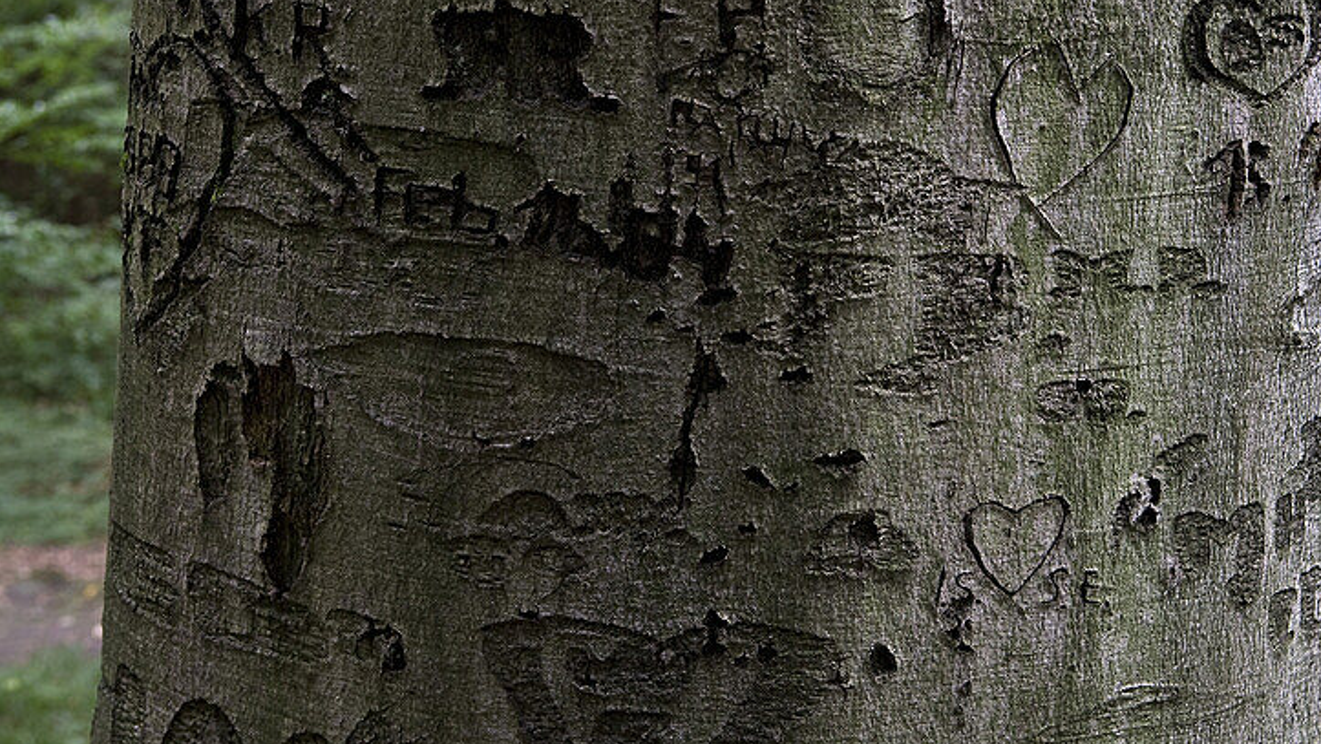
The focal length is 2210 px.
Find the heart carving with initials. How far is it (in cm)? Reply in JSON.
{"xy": [172, 169], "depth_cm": 113.7}
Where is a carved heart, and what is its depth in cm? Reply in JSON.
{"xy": [655, 702], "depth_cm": 110.7}
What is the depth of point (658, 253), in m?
1.099
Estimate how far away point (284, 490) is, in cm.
112.3
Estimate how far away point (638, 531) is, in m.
1.103
